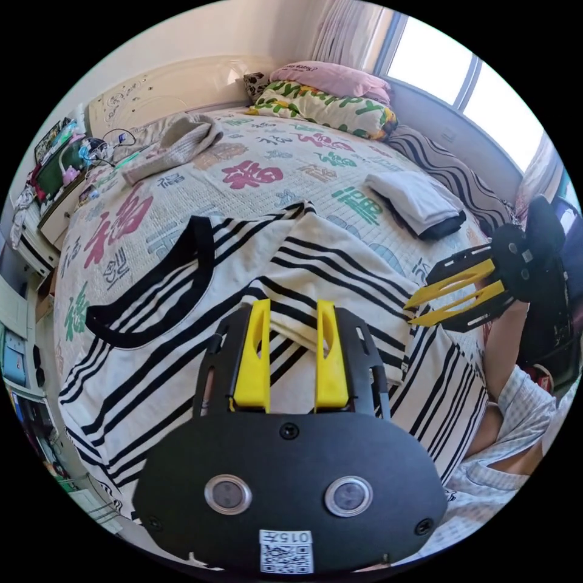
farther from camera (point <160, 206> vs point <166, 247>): point <160, 206>
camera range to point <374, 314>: 7.5 inches
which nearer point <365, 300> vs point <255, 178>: point <365, 300>
